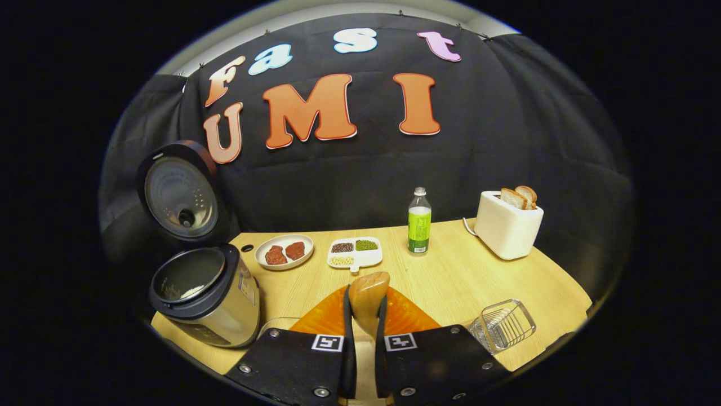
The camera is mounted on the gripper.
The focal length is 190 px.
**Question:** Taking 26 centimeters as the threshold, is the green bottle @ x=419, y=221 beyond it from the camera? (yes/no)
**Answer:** Yes

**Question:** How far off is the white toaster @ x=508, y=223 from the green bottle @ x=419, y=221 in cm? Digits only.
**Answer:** 24.7

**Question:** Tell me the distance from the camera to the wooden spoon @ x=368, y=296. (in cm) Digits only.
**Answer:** 9.6

